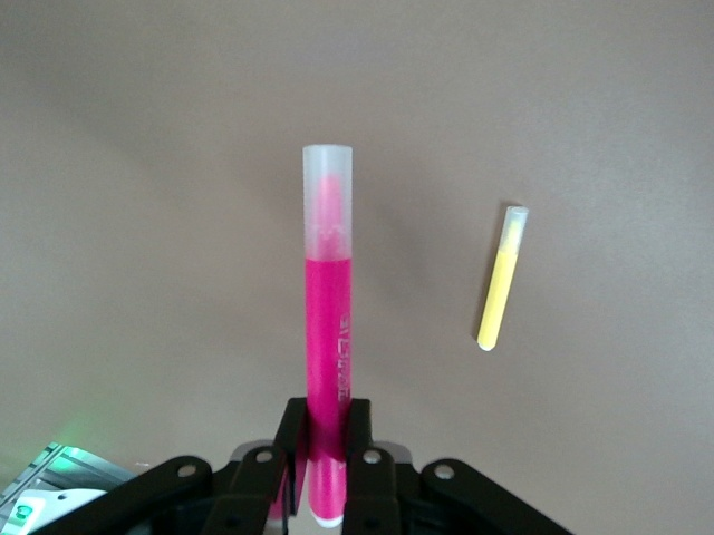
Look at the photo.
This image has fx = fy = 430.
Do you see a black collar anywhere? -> no
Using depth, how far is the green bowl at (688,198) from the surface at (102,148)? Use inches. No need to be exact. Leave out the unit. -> can't see any green bowl
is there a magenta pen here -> yes
